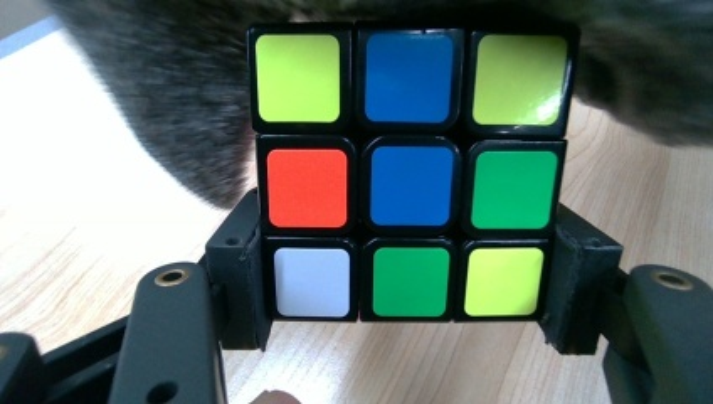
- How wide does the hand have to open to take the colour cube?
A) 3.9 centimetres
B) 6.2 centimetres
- B) 6.2 centimetres
